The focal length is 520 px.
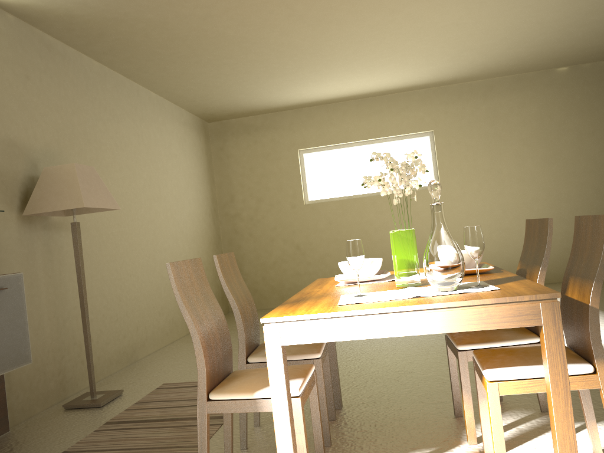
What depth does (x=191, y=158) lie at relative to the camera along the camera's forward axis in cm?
733

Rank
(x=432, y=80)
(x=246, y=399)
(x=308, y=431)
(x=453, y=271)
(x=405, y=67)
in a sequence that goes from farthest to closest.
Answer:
1. (x=432, y=80)
2. (x=405, y=67)
3. (x=308, y=431)
4. (x=246, y=399)
5. (x=453, y=271)

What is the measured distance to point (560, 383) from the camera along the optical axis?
1684 millimetres

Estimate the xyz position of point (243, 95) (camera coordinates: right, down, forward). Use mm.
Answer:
(-767, -1732, 6905)

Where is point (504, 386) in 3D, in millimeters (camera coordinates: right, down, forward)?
(755, 594, 1948)

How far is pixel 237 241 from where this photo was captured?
8146mm

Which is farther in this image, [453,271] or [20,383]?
[20,383]

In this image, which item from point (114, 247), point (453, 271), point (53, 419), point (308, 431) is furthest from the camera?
point (114, 247)

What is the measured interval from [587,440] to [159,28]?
429 centimetres

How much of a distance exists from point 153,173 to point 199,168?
153 cm

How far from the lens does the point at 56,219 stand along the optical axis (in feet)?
13.9

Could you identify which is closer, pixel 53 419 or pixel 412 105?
pixel 53 419

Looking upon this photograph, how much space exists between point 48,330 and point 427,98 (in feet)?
19.3

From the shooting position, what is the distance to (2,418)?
11.1 feet

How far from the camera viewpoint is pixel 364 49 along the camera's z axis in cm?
566

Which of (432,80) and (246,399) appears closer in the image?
(246,399)

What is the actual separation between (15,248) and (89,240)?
36.4 inches

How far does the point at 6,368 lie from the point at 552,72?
740 centimetres

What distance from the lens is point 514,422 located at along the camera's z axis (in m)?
2.66

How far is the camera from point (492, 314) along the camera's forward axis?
1.72 metres

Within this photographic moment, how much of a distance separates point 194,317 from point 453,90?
6.46 metres

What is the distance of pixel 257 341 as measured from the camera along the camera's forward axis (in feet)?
9.79

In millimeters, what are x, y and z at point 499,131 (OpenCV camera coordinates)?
(2816, -1351, 7467)
